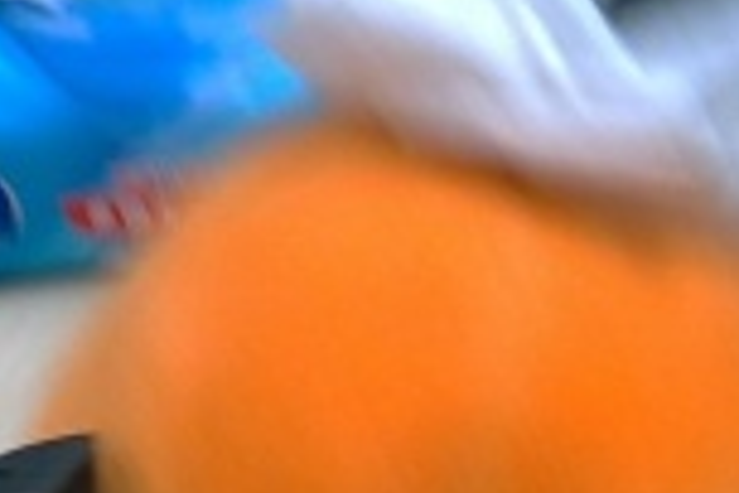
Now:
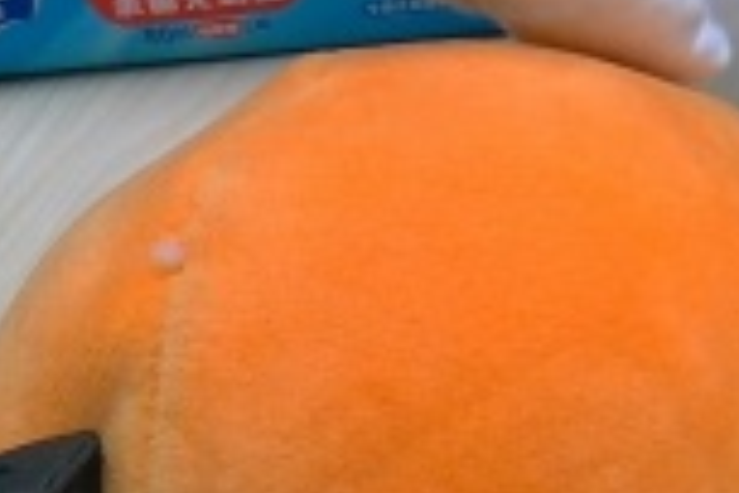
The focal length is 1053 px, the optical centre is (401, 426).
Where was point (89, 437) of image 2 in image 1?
on the gripper
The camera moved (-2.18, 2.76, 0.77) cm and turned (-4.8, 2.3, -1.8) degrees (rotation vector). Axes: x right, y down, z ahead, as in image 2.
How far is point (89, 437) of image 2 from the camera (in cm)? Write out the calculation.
Same point in image 1: it moves with the camera, so can't triangulate
Depth ≈ 8.7 cm
